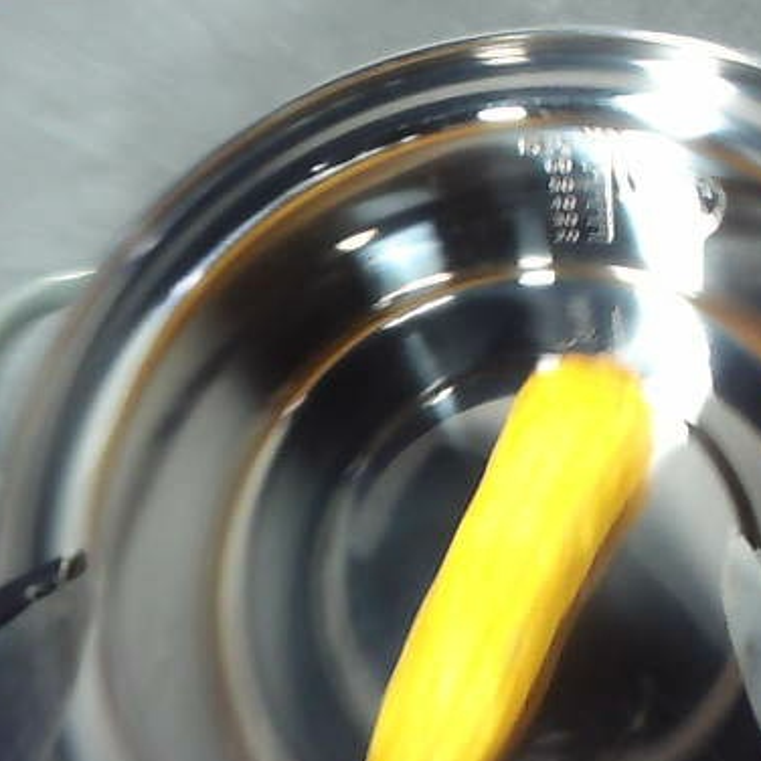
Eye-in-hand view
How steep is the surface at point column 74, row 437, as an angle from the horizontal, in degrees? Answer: 54 degrees
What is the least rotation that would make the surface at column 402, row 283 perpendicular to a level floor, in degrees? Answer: 21 degrees
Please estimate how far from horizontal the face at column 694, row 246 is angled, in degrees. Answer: 75 degrees
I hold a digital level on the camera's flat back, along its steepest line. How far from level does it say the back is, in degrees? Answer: 29 degrees
